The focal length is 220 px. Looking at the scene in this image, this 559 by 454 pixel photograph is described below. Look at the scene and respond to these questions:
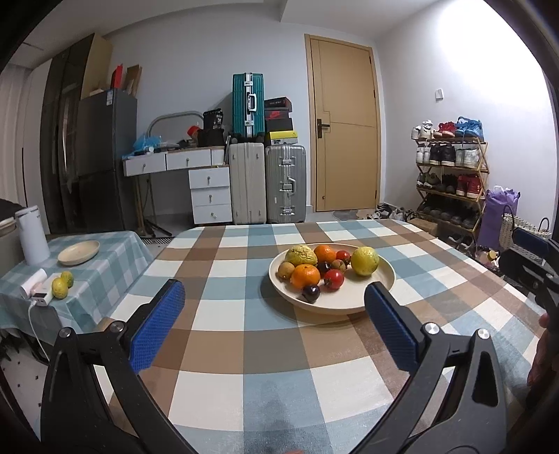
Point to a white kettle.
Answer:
(31,235)

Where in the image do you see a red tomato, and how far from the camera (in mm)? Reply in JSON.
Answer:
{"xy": [334, 278], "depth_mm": 290}

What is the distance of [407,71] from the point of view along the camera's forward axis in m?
1.658

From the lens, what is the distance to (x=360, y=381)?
0.148 metres

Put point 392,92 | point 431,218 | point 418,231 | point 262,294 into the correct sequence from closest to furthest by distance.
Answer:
point 262,294 < point 418,231 < point 431,218 < point 392,92

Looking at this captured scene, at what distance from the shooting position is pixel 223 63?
1.862 metres

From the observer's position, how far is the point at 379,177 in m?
2.536

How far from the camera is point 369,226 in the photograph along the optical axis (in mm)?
589

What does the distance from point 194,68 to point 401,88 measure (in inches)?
93.65

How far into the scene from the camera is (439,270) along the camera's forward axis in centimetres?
31.6

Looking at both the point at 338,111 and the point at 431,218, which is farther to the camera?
the point at 338,111

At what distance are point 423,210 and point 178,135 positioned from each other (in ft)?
8.170

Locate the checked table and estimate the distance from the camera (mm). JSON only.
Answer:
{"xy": [245, 349], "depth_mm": 201}

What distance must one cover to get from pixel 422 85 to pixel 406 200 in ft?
4.437

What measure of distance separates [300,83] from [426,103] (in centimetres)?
140.3

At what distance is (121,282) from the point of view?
0.614 meters

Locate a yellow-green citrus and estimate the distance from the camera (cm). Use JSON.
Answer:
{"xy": [364, 261], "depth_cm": 31.1}

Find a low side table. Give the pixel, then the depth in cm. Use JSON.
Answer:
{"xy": [105, 265], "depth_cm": 53.4}

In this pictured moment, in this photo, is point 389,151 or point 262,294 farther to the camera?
point 389,151

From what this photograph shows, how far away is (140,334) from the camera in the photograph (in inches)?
2.43

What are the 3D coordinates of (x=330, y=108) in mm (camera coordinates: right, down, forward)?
(657, -1285, 2205)

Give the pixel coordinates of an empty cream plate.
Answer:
(79,252)

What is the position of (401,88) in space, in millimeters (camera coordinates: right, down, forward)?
(1499, -1531, 1844)
